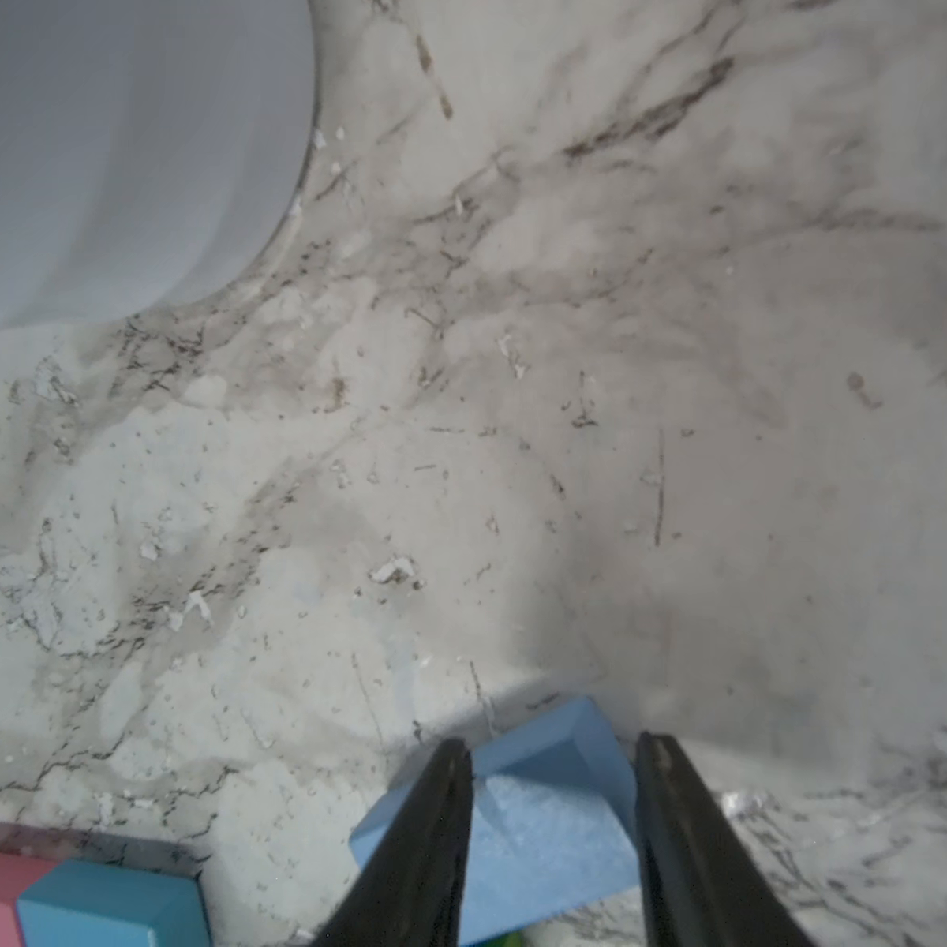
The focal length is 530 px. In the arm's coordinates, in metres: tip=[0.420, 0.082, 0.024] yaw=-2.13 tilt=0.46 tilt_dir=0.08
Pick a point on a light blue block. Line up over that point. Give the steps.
Light blue block: at (543, 820)
Where the gripper would land: (546, 771)
Gap right in the picture: about -0.001 m
Gap up in the picture: about -0.009 m
Picture right, in the arm's axes = (cos(yaw), sin(yaw)) = (cos(-2.13), sin(-2.13)) = (-0.531, -0.848)
Picture up, in the arm's axes = (-sin(yaw), cos(yaw)) = (0.848, -0.531)
Move = gap right * picture right + gap up * picture up = -0.001 * (-0.531, -0.848) + (-0.009) * (0.848, -0.531) = (-0.007, 0.006) m
Goal = tip + move = (0.420, 0.082) + (-0.007, 0.006) = (0.413, 0.088) m
Distance to move = sqrt((-0.007)^2 + 0.006^2) = 0.009 m
Lined up before moving (within 0.02 m)? 0.009 < 0.02, so yes
